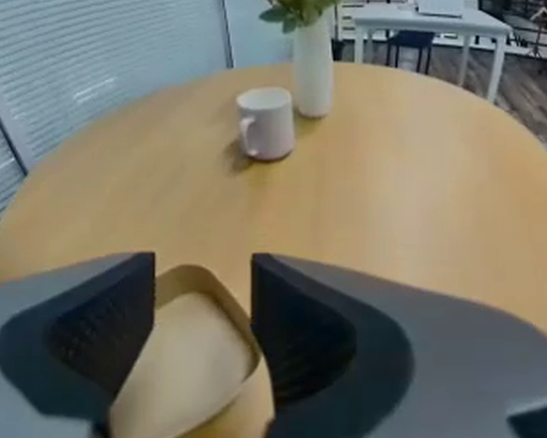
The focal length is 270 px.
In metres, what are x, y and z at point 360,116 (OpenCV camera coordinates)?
(0.183, -0.193, 0.523)

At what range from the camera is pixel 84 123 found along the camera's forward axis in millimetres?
650

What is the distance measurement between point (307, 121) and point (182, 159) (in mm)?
253

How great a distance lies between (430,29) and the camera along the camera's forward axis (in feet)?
4.38

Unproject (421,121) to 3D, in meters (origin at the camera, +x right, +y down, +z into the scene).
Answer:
(0.296, -0.167, 0.497)

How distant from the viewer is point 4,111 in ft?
1.36

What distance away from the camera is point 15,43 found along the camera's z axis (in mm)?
355

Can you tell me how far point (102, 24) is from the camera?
1.787 feet

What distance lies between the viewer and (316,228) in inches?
13.17

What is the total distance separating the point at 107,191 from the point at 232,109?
1.114ft

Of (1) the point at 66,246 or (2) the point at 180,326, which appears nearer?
(2) the point at 180,326

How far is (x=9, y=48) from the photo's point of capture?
351mm

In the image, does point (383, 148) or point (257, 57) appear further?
point (257, 57)

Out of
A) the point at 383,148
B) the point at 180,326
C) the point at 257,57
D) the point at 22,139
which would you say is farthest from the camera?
the point at 257,57

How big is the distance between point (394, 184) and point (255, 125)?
0.21 meters

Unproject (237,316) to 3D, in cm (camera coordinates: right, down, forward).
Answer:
(-2.7, 8.2, 23.4)

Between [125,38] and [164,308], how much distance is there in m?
0.85

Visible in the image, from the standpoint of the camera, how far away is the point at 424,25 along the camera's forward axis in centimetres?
132.5

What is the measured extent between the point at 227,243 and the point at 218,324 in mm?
103

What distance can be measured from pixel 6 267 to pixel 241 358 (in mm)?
321

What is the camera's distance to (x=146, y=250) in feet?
1.02

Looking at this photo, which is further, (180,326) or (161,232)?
(161,232)

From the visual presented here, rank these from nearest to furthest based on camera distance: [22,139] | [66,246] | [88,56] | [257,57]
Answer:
[66,246] → [22,139] → [88,56] → [257,57]
